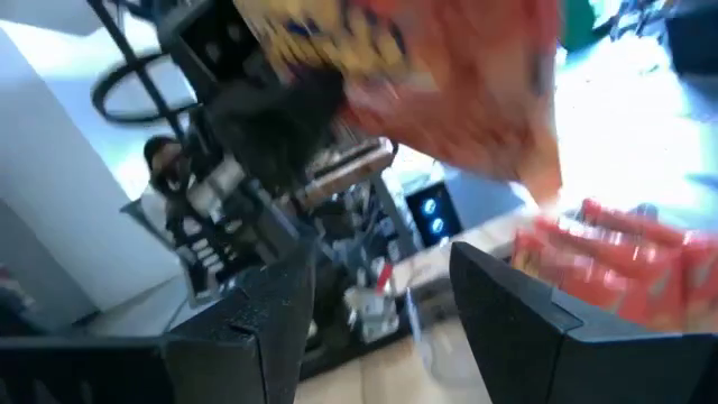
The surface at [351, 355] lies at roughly 20.0 inches from the camera.
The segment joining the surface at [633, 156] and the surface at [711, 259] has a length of 100.6 inches.
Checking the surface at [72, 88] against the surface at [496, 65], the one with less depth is the surface at [496, 65].
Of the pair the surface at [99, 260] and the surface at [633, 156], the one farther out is the surface at [99, 260].
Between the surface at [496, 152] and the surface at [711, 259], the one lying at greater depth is the surface at [711, 259].
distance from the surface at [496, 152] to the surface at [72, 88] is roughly 170.1 inches
